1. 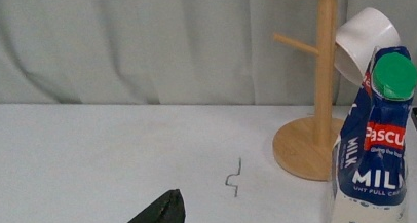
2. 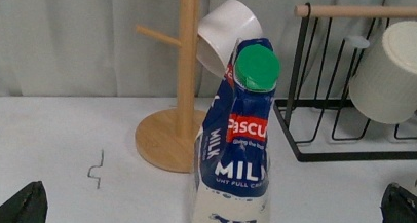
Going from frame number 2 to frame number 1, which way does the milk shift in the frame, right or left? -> right
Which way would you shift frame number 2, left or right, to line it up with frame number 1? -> right
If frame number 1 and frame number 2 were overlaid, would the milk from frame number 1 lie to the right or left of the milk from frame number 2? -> right
